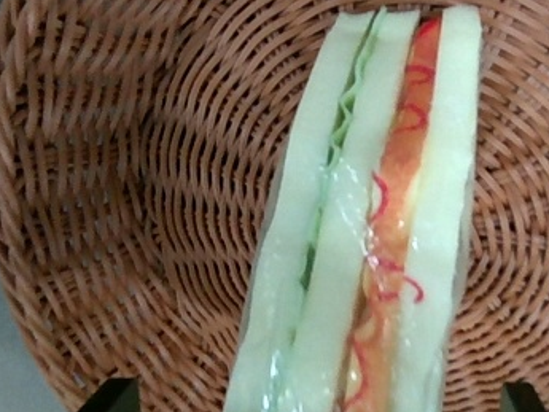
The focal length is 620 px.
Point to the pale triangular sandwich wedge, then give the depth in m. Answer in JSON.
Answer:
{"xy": [358, 303], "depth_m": 0.147}

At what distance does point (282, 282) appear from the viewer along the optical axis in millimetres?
155

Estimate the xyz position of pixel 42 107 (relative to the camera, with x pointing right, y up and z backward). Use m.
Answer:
(-0.077, 0.033, -0.220)

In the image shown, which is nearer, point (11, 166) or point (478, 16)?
point (478, 16)

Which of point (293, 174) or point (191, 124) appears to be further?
point (191, 124)

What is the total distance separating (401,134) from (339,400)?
0.225 ft

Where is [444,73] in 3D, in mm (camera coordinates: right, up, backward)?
(47, 36, -165)

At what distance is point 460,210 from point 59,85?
0.141 m

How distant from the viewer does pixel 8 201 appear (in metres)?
0.227

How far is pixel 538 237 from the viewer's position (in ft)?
0.677

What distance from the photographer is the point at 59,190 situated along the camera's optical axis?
23.7 cm

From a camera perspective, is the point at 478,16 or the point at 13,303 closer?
the point at 478,16

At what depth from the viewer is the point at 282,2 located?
0.210 metres

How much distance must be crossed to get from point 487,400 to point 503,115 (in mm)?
116

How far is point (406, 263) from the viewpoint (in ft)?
0.485

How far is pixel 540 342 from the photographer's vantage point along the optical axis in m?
0.220

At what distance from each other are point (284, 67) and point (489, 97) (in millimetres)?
71

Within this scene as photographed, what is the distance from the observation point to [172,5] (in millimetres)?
218
